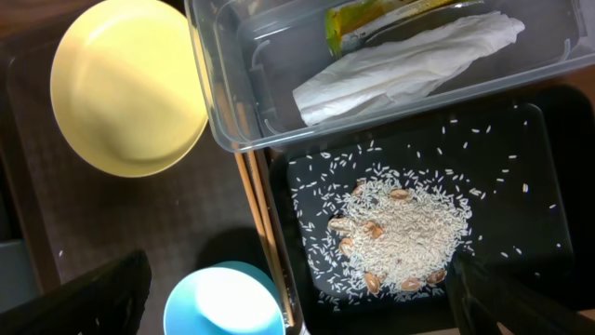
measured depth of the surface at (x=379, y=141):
12 inches
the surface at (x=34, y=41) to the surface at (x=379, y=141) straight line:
16 inches
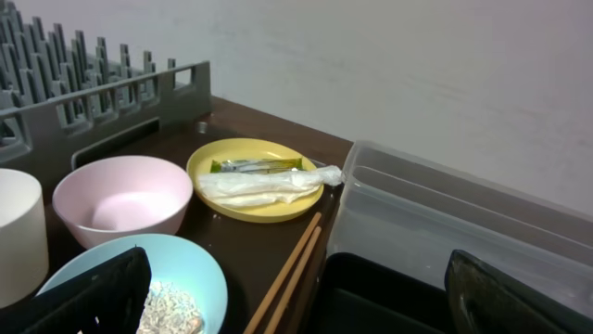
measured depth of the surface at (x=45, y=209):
12 inches
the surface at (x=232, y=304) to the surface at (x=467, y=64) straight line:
20 inches
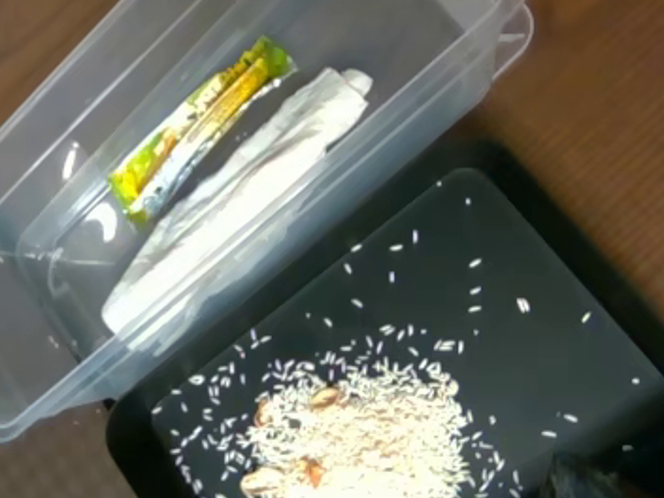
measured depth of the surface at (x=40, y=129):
13 inches
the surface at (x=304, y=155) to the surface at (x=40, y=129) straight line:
6 inches
